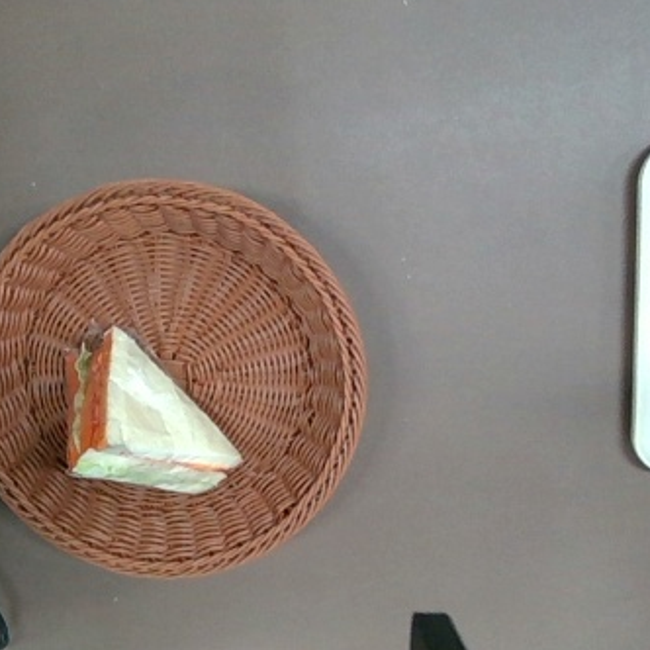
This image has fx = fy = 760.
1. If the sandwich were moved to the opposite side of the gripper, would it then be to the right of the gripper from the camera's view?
yes
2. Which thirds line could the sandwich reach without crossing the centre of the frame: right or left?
left
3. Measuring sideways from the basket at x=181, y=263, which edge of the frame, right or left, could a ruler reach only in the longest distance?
right
